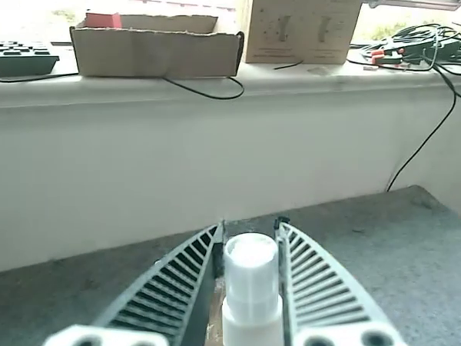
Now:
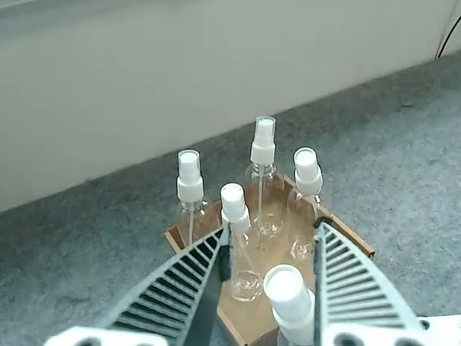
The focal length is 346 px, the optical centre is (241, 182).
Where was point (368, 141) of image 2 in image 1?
hidden
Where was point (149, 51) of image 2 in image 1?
[141, 154]
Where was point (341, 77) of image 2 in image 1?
[304, 196]
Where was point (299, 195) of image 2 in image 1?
hidden
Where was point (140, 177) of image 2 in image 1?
[105, 264]
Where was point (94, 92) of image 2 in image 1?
[81, 181]
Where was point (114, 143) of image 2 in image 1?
[87, 228]
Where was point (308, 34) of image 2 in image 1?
[279, 159]
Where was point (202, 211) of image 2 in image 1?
hidden
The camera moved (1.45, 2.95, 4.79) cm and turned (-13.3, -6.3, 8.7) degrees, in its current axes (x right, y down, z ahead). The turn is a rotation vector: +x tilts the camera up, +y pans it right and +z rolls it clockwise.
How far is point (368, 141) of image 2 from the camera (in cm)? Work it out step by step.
Match in image 1: hidden, so can't triangulate
Estimated depth ≈ 50.4 cm
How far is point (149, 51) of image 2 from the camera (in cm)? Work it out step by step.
Match in image 1: (141, 154)
Lens distortion: small
Without the rotation = (141, 154) rotated by (13.3, 6.3, -8.7) degrees = (169, 85)
Shift in y = 85 − 51 = 34 px
Pixels from centre = 85 − 182 = -97 px
Depth = (focal length × move down − pixels from centre × move ahead) ÷ shift = (346 × 2.95 − (-97) × 4.79) ÷ 34 = (1020.7 − (-464.63)) ÷ 34 = 1485.33 ÷ 34 = 43.7 cm
